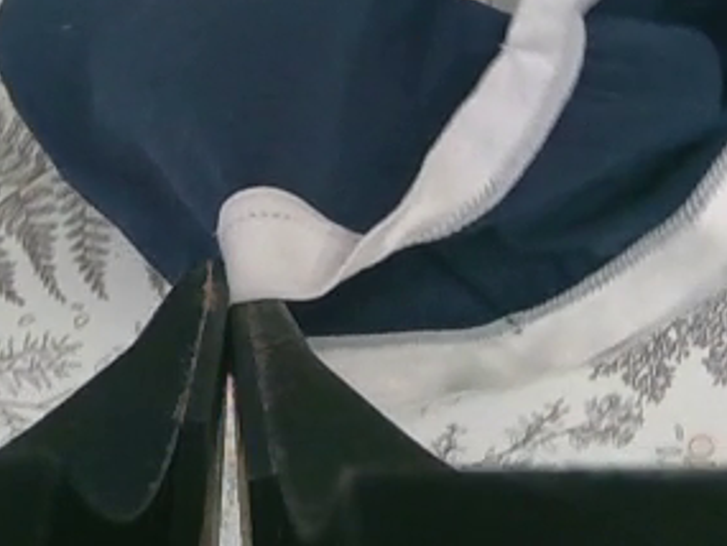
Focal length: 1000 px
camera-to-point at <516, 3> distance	27.2 cm
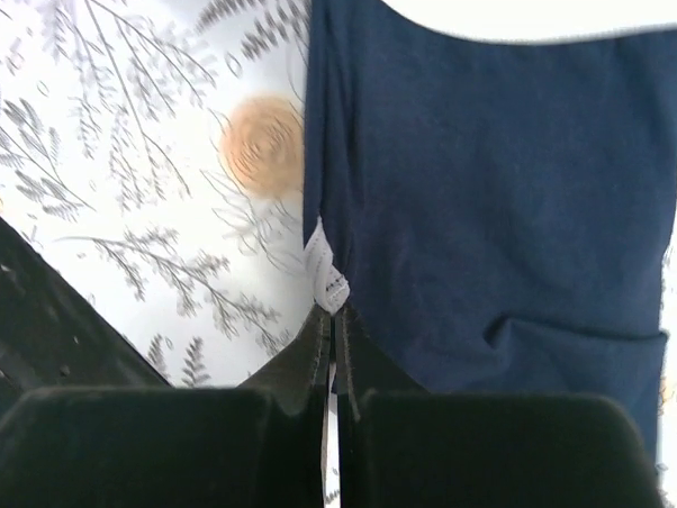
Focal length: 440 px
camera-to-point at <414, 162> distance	16.4 cm
